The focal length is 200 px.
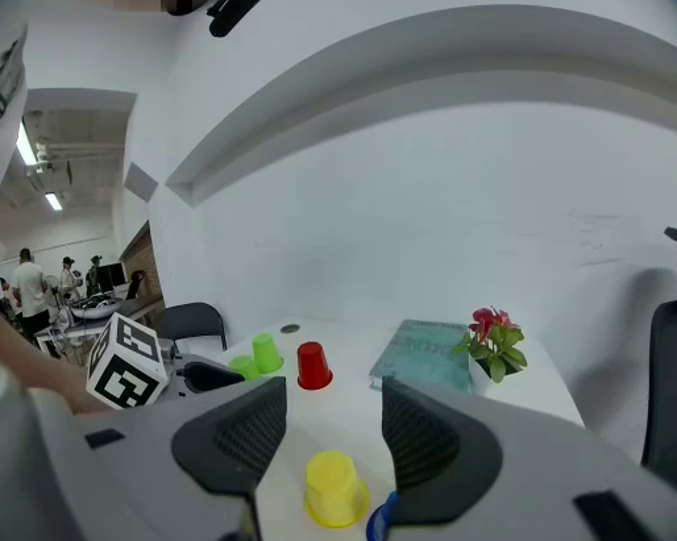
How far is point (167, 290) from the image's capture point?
1028mm

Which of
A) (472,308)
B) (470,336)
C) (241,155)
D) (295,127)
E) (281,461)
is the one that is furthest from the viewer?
(241,155)

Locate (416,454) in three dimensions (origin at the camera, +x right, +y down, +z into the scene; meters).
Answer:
(0.036, 0.082, 0.066)

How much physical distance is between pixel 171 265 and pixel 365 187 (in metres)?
1.11

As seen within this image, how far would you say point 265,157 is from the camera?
0.66 m

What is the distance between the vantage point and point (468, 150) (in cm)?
37.7

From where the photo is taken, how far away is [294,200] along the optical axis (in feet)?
2.08

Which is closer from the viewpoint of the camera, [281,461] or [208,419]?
[208,419]

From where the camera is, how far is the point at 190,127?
0.62m

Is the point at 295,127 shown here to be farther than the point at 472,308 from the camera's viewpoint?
Yes

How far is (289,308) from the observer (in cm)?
74.8

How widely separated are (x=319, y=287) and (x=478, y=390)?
1.689 feet

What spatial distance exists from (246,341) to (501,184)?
0.80 metres

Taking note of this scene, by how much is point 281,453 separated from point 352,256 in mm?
486

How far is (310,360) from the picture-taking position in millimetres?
345

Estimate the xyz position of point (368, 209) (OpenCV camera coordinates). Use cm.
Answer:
(8.0, -16.3, 52.4)

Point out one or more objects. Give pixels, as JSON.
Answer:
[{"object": "yellow cup", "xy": [332, 487]}]

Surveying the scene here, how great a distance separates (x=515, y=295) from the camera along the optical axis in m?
0.38
